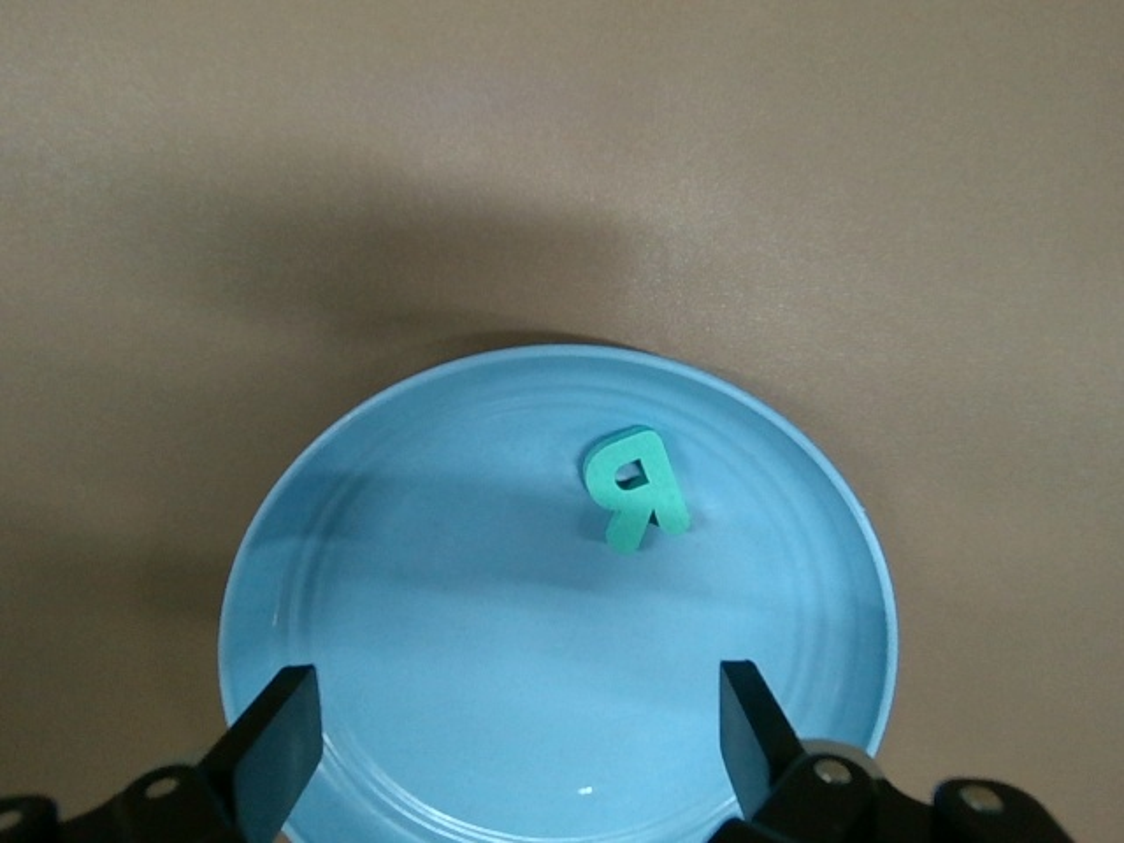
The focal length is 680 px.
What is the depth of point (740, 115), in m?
0.188
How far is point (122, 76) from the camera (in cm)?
18.2
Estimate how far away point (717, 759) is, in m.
0.225
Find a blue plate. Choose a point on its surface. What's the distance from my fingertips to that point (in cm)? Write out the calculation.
Where the fingertips would meet: pixel (521, 671), depth ≈ 16.4 cm
Blue plate: pixel (520, 671), depth ≈ 21.8 cm
Forward = object depth - fingertip depth = 21.8 - 16.4 = 5.4 cm
Right of the fingertips ≈ -0.4 cm
Down from the fingertips ≈ 2.0 cm
Total distance = √(forward² + right² + down²) = √(5.4² + (-0.4)² + 2.0²) = 5.8 cm
